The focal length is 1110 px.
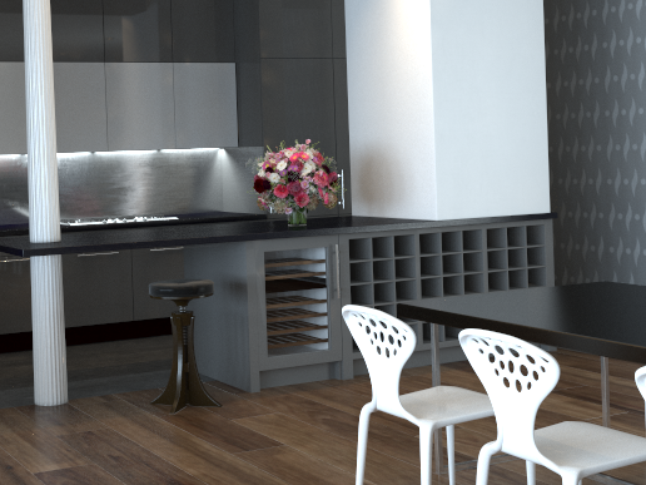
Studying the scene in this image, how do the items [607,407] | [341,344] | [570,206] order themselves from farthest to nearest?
[570,206] → [341,344] → [607,407]

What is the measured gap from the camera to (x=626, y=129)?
8.22m

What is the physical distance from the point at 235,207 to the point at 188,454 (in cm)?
449

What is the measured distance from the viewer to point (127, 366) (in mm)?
7471

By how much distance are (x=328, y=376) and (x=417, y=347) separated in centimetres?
63

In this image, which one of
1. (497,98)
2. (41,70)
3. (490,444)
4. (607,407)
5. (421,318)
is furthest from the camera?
(497,98)

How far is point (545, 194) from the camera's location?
25.0 ft

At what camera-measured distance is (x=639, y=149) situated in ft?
26.7

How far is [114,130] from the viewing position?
28.9 ft

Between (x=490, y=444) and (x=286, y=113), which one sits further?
(x=286, y=113)

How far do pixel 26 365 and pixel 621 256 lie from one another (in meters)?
4.33

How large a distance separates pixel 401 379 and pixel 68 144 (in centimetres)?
339

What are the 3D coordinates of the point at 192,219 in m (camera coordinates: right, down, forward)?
(-1.03, -0.18, 8.73)

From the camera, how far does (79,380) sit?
7031 millimetres

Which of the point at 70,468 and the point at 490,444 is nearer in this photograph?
the point at 490,444

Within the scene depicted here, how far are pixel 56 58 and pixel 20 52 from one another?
11.7 inches

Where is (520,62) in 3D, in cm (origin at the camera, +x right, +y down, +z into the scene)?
(130, -120, 747)

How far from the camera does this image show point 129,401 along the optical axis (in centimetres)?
640

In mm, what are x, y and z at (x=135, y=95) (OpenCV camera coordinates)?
(-1518, -1189, 8887)

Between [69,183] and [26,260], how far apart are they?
1165mm

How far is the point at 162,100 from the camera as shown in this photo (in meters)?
9.01

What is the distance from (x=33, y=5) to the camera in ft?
20.2

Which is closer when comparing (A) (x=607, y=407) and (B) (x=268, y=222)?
(A) (x=607, y=407)
